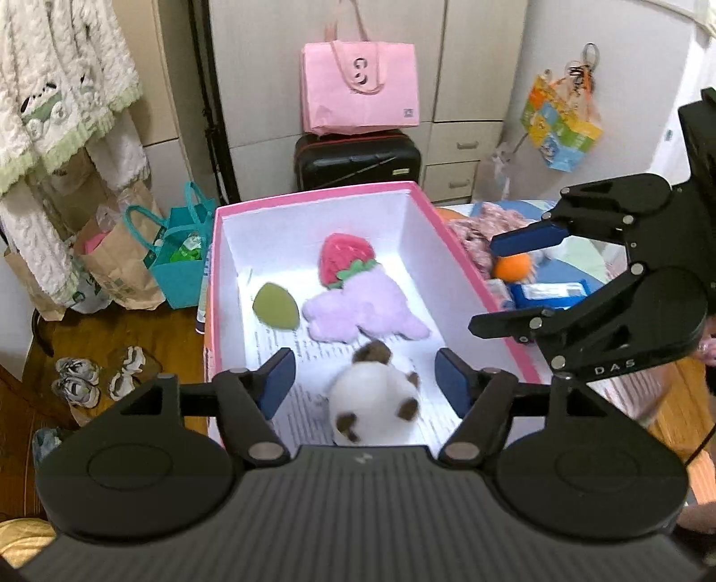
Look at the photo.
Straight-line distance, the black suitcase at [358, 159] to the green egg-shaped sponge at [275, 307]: 0.646 m.
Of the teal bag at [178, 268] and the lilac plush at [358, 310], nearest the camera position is the lilac plush.
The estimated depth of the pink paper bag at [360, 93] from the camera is 0.808 m.
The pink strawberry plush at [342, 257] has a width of 0.062 m.
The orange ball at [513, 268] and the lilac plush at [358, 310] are 0.200 m apart.
